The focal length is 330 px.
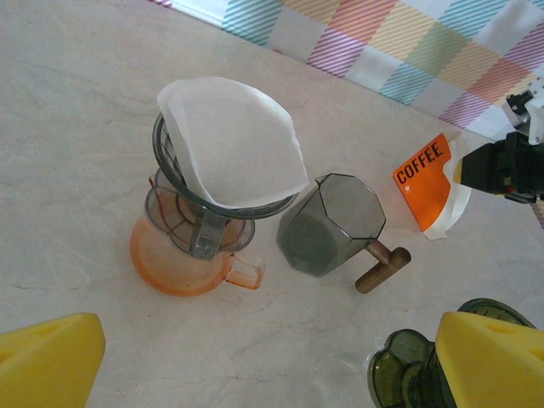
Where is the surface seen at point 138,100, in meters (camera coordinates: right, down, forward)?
(-0.165, -0.135, 0.429)

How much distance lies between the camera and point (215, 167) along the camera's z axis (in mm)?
231

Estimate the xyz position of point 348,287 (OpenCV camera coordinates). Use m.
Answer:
(0.100, 0.102, 0.412)

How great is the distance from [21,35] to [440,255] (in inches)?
25.56

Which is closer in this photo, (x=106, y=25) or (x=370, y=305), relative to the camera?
(x=370, y=305)

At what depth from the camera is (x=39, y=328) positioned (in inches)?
3.17

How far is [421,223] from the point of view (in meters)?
0.527

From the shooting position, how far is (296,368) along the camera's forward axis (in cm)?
33.3

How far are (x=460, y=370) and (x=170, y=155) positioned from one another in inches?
6.72

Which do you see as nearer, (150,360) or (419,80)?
(150,360)

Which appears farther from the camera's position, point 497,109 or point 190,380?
point 497,109

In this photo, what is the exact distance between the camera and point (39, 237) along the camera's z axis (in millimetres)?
298

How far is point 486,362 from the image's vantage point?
0.074m

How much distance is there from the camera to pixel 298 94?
0.583 m

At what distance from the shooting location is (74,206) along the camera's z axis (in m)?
0.325

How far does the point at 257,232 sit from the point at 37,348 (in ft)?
1.086

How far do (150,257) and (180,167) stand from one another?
167 millimetres

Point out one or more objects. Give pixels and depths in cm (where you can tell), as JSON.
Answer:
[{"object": "orange COFFEE pack", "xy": [425, 182], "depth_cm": 51.5}, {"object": "grey faceted cup", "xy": [331, 221], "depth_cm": 32.6}, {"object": "white filter", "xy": [225, 140], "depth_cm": 23.6}, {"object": "clear dripper", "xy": [183, 191]}]
